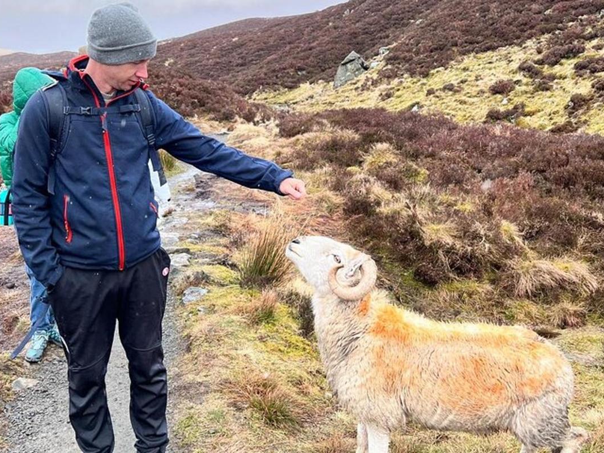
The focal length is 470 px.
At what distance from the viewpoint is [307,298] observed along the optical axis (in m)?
6.02

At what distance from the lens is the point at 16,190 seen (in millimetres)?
2397

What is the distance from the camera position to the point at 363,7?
141 ft

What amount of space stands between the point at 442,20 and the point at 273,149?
21.9 m

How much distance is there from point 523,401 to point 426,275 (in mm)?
4701

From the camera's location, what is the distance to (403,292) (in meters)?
7.35

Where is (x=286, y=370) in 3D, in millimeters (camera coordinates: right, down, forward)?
(-153, 1373, 4517)

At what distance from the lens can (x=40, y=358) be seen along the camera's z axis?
458 cm

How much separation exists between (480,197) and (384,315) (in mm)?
7443

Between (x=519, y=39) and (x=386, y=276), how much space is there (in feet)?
73.5

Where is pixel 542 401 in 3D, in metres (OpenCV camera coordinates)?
(1.49, 1.08, 2.98)

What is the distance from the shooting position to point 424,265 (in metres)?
7.79

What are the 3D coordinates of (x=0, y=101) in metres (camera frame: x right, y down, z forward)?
(-11.78, -4.90, 18.10)

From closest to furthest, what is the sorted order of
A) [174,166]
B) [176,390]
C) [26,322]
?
[176,390], [26,322], [174,166]

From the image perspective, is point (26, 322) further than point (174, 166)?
No

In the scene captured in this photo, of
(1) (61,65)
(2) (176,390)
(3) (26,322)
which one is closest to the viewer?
(2) (176,390)

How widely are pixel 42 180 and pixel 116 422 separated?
2333 mm

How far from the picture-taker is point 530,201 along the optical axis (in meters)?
9.43

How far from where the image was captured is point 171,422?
378 centimetres

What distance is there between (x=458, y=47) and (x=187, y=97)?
15433 mm

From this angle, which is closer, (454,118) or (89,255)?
(89,255)

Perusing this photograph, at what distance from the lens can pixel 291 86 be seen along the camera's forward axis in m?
34.7

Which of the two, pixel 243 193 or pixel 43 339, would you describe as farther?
pixel 243 193
